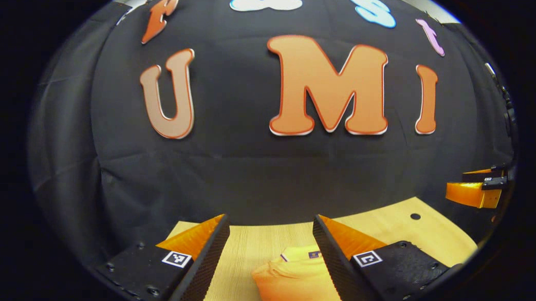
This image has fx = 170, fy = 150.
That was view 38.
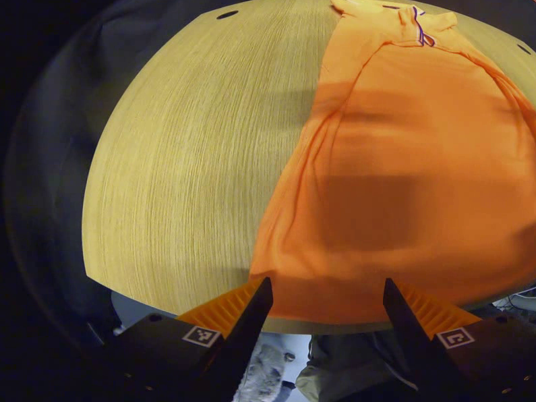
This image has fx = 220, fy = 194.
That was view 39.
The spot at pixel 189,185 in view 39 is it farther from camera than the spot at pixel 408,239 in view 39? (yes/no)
yes
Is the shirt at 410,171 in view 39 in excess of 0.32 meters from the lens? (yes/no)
no
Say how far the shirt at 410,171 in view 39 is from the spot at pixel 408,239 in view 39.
around 0.069 meters
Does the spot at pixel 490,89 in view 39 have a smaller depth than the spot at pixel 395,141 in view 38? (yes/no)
yes
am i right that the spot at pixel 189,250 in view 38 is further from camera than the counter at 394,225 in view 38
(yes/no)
no
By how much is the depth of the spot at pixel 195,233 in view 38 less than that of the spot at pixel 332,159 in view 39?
0.075 meters
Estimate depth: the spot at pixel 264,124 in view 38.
around 0.453 meters
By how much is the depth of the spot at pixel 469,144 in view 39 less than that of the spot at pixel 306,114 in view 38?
0.286 meters
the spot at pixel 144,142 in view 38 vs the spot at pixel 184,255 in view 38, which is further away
the spot at pixel 144,142 in view 38
